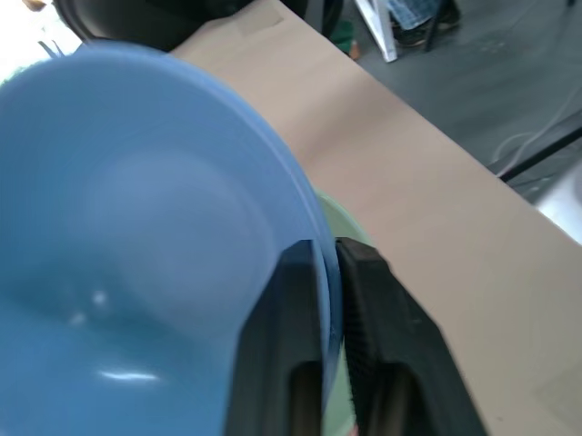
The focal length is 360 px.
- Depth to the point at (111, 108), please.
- approximately 104 millimetres
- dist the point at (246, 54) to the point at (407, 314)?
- approximately 435 millimetres
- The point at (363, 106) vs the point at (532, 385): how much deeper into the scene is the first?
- approximately 133 millimetres
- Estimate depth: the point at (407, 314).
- approximately 66 millimetres
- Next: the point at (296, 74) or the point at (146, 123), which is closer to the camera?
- the point at (146, 123)
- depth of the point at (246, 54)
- approximately 434 millimetres
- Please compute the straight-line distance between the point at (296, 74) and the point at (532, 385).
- approximately 326 millimetres
